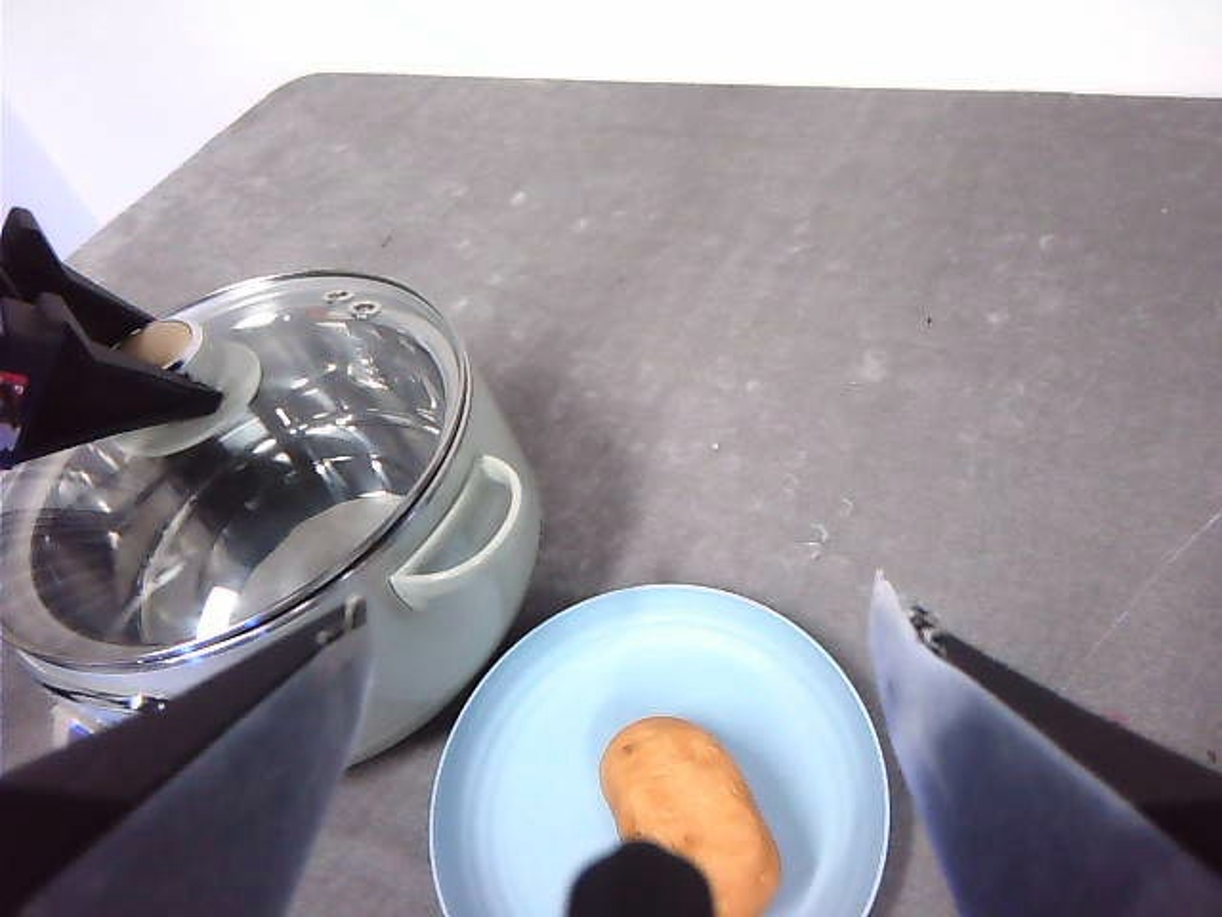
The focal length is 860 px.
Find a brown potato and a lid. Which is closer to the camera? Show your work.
Brown potato: at (676, 791), depth ≈ 33.5 cm
Lid: at (155, 543), depth ≈ 47.3 cm
Compare the depths: 33.5 < 47.3
Closer to the camera: brown potato
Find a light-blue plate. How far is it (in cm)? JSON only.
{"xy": [707, 658], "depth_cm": 42.5}
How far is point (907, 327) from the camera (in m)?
0.550
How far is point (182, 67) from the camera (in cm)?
111.3
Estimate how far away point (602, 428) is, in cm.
54.9
